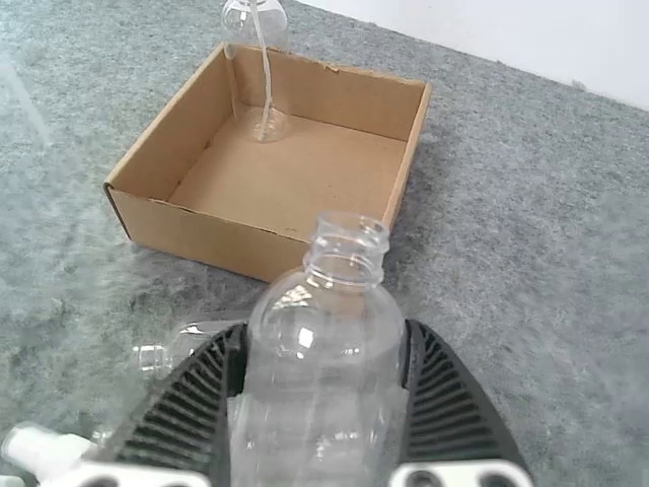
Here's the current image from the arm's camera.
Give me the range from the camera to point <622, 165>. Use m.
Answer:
The camera is 0.301m from point <622, 165>.
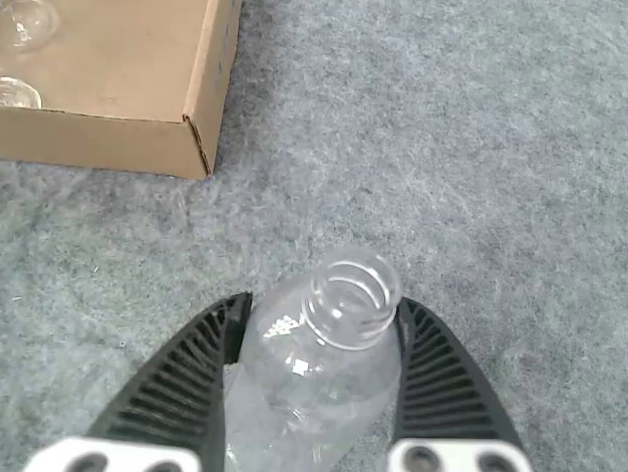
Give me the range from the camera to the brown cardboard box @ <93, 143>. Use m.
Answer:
The camera is 0.193m from the brown cardboard box @ <93, 143>.
